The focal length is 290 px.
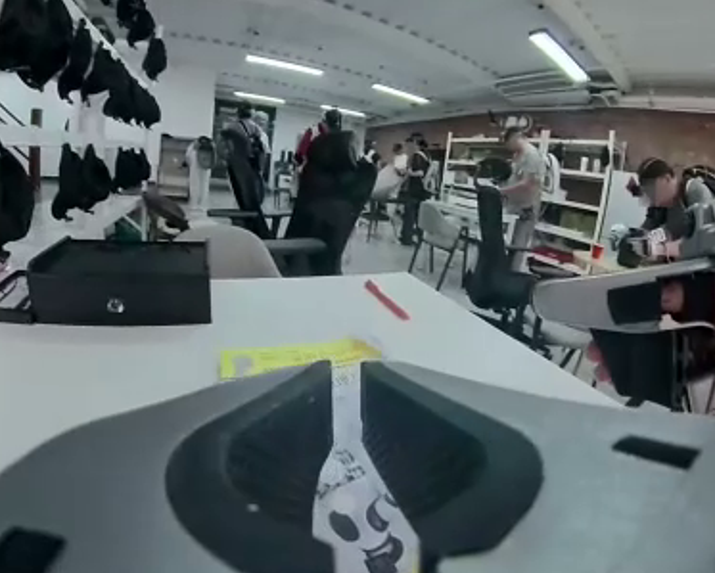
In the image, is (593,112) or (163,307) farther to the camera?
(593,112)

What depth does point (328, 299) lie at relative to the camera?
1.617 feet

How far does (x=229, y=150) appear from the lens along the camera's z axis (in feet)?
4.08

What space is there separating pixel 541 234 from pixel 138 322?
4450mm

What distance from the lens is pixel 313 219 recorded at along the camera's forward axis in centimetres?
119.2

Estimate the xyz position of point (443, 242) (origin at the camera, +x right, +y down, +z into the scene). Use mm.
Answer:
(760, -370, 2473)

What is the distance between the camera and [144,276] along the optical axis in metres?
0.30

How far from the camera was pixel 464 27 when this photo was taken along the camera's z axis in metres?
2.39

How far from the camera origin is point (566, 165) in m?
3.20

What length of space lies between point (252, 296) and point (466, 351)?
33.5 centimetres

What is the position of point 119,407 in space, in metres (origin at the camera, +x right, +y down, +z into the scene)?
(-0.208, 0.120, 0.214)

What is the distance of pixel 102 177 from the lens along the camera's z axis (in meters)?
0.83

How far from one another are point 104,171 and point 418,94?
16.137 feet

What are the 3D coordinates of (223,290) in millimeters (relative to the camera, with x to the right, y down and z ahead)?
(-221, 12, 456)

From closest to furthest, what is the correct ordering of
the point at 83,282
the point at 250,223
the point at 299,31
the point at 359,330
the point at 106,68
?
the point at 83,282 → the point at 359,330 → the point at 106,68 → the point at 250,223 → the point at 299,31

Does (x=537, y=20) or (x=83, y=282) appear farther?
(x=537, y=20)

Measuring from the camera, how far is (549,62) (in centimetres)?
269.3

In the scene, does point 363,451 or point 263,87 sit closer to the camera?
point 363,451

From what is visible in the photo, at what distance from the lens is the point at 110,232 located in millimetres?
2103

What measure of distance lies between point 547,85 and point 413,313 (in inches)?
179.29

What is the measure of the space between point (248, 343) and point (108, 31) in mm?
1799

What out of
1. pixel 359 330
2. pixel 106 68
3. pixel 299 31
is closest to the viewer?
pixel 359 330

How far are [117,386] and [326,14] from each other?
12.011 ft
